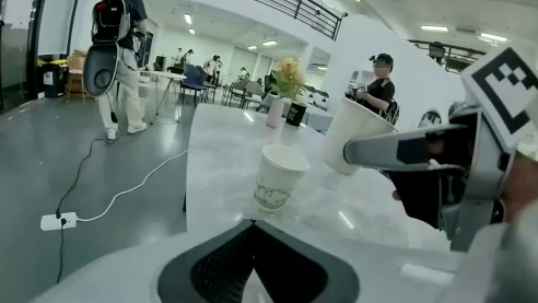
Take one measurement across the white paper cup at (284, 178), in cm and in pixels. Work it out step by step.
Actual size: about 5.8 cm
Endpoints: (258, 173), (299, 181)
Size in the image = sqrt((299 - 258)^2 + (181 - 173)^2) = 42 px
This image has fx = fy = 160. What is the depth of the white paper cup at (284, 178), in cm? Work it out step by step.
Distance from the camera = focal length * actual size / size in the image = 160 * 5.8 / 42 = 22.1 cm
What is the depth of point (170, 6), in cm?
349.9
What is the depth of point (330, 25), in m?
4.43
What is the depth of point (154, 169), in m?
1.28
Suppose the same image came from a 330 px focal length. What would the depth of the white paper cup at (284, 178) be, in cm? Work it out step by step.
Distance from the camera = focal length * actual size / size in the image = 330 * 5.8 / 42 = 45.6 cm
